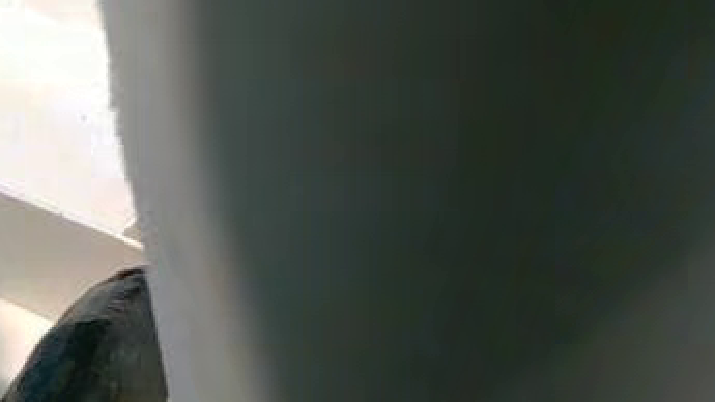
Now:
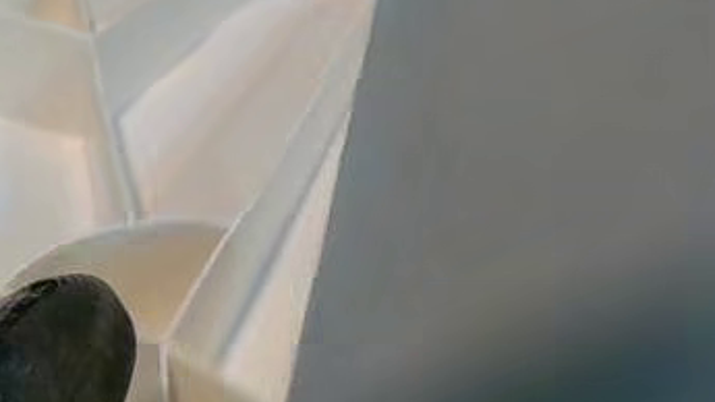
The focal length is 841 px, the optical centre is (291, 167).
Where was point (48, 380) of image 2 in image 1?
on the gripper
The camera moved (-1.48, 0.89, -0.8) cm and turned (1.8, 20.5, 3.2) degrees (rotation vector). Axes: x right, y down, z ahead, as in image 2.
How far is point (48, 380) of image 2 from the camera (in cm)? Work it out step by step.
Match in image 1: it moves with the camera, so can't triangulate
Estimated depth ≈ 7.3 cm
